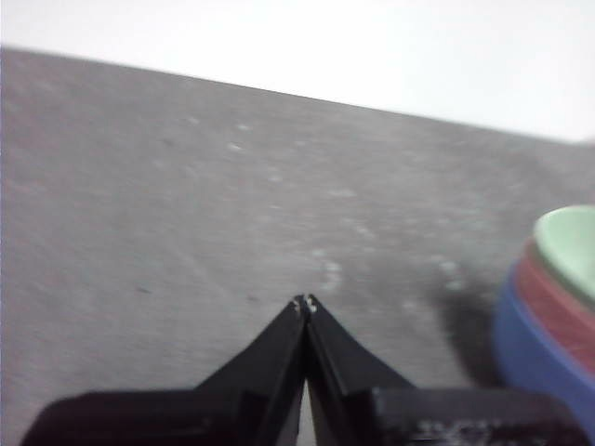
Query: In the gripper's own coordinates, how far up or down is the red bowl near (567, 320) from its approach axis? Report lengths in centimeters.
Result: The gripper's vertical error to the red bowl near (567, 320), expressed in its own frame, is 5.3 centimetres down.
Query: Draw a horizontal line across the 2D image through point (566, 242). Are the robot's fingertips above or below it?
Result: The robot's fingertips appear below point (566, 242) in the 2D image.
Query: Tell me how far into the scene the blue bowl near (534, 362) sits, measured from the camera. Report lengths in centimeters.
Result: The blue bowl near (534, 362) is at a depth of 23.5 centimetres.
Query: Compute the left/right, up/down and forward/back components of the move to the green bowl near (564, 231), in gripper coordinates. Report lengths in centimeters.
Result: Measured from the fingertips in the tool frame, the green bowl near (564, 231) lies 17.8 centimetres to the right, 3.5 centimetres down and 15.5 centimetres forward.
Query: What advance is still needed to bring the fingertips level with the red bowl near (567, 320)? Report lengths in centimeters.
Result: The forward distance from the fingertips along the approach axis to the red bowl near (567, 320) is 7.5 centimetres.
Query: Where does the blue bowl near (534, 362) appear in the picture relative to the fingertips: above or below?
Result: The blue bowl near (534, 362) appears below the fingertips in the picture.
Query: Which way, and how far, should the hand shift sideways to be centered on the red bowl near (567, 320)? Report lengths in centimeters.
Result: The sideways correction needed to align the end effector with the red bowl near (567, 320) is 13.7 centimetres to the right.
